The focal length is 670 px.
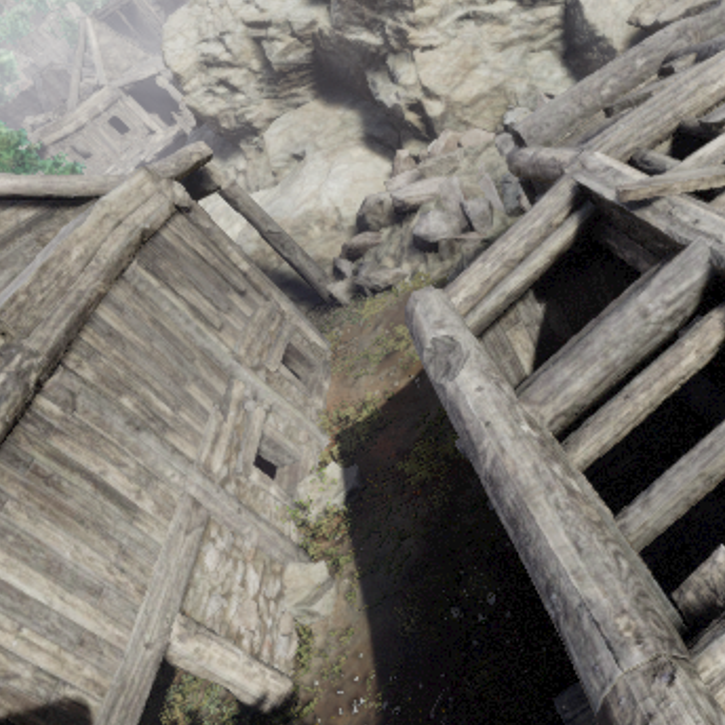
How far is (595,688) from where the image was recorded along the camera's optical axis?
314cm

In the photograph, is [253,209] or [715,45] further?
[253,209]

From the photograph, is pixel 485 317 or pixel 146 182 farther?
pixel 146 182

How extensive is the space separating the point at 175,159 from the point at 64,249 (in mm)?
3751

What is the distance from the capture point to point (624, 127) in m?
6.33

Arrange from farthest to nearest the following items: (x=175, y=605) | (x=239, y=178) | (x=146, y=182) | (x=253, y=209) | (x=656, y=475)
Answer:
(x=239, y=178)
(x=253, y=209)
(x=146, y=182)
(x=175, y=605)
(x=656, y=475)

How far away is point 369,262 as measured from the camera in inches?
566

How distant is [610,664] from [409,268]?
36.9 ft

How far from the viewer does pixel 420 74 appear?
1529 cm

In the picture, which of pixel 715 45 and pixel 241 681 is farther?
pixel 241 681

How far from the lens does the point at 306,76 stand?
19.2 metres

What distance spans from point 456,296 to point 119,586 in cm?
456

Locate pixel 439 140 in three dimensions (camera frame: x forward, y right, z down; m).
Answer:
(14.93, 1.81, -5.11)

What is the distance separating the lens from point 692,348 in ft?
14.2

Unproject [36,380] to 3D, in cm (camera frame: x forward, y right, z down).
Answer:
(789, -338, 14)

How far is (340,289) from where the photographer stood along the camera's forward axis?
1488cm

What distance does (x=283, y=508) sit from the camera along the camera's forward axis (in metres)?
10.4

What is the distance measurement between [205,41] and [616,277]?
17207 mm

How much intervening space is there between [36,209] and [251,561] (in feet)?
22.6

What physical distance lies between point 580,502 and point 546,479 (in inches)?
9.5

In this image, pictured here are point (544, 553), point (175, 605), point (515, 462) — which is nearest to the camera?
point (544, 553)

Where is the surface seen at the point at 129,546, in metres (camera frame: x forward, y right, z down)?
(7.97, -2.41, 1.93)

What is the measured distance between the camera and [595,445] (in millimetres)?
4567
